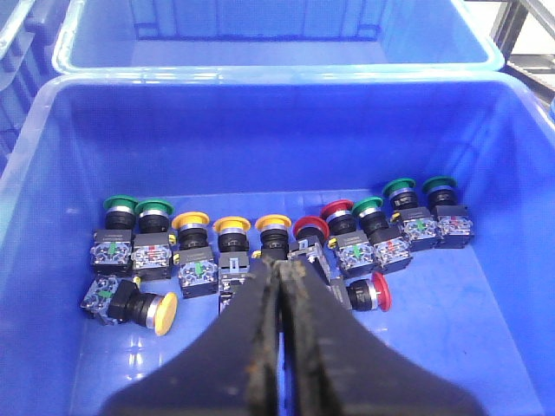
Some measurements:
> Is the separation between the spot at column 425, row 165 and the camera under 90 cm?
yes
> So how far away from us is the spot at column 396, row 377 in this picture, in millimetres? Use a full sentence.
In camera coordinates, the spot at column 396, row 377 has a depth of 60 mm.
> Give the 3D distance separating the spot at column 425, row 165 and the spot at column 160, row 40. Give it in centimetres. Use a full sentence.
From the spot at column 425, row 165 to the spot at column 160, row 40 it is 45.3 cm.
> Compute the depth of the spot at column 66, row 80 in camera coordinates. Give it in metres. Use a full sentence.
Looking through the camera, the spot at column 66, row 80 is about 0.355 m away.
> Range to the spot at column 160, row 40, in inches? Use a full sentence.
The depth of the spot at column 160, row 40 is 26.6 in.
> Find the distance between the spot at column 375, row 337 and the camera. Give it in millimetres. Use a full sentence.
The spot at column 375, row 337 appears at a camera distance of 75 mm.
